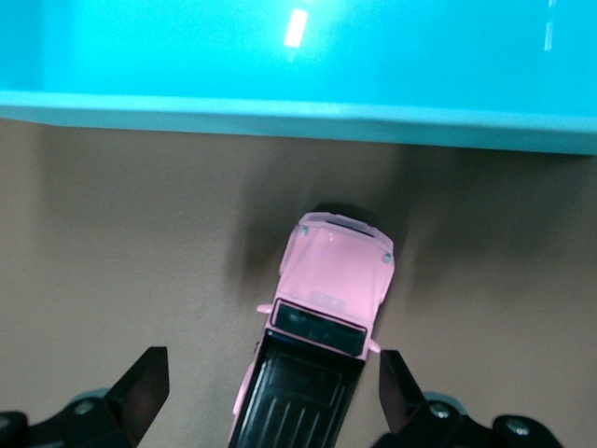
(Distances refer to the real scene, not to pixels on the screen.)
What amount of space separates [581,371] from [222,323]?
0.624 feet

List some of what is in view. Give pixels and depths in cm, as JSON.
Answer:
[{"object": "jeep", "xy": [335, 271], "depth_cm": 15.7}]

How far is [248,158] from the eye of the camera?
7.54 inches

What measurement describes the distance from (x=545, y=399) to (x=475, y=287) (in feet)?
0.228

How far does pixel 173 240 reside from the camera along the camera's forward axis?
199mm

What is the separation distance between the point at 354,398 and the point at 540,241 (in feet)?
0.418

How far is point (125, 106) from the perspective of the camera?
110mm

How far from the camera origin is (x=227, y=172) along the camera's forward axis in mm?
193

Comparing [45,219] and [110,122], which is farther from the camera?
[45,219]

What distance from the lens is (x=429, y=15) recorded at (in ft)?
0.575

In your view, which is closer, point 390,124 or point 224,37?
point 390,124

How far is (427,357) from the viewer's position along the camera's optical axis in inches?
7.53

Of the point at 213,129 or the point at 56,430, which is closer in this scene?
the point at 56,430

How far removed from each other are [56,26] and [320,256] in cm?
18.8

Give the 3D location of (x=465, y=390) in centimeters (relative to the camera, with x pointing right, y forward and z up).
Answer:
(8.8, 19.1, -8.8)

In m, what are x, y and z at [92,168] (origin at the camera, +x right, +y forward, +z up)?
(-0.116, 0.200, 0.032)

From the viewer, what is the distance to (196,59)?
0.187 m

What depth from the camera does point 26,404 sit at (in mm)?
217
